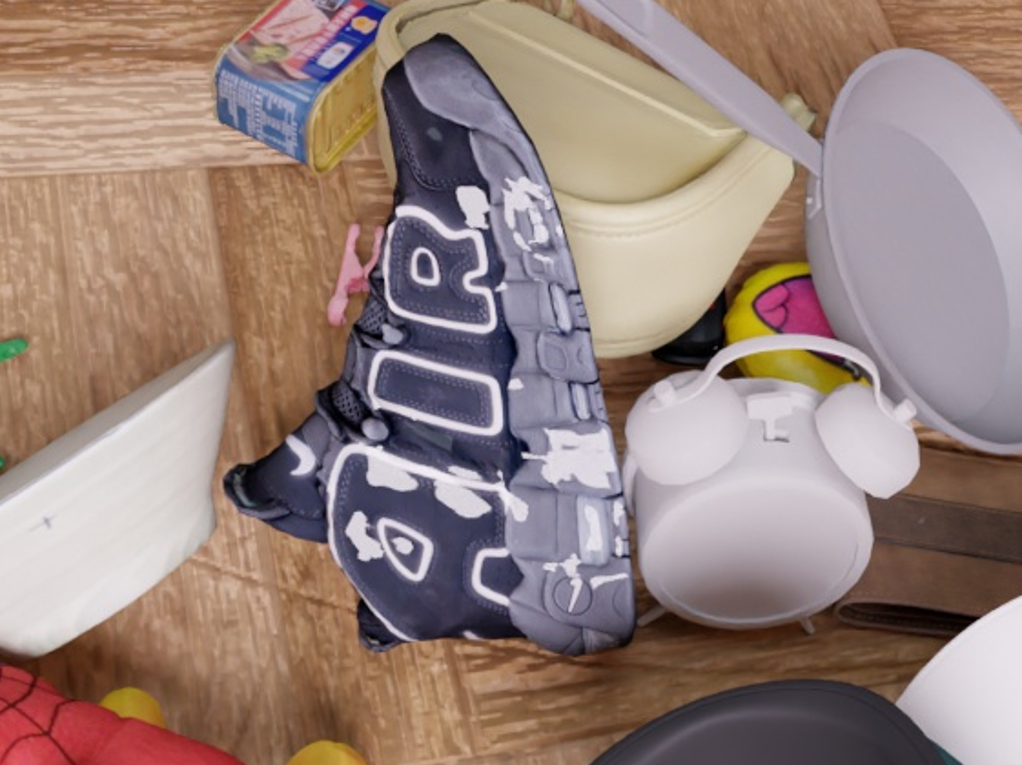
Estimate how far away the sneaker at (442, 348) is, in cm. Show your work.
Opposite edges: (433, 38), (563, 654)
Real span across the view: about 24.6 cm
Span in pixels = sqrt((563 - 433)^2 + (654 - 38)^2) = 630 px
Focal length: about 1670 px
Depth = focal length * real span / span in pixels = 1670 * 24.6 / 630 = 65.2 cm
